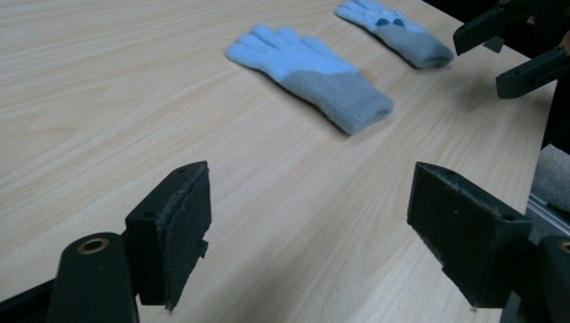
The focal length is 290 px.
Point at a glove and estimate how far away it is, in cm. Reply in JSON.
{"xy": [297, 61], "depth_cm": 22.9}
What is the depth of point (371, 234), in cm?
16.2
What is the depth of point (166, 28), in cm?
23.6
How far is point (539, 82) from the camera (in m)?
0.21
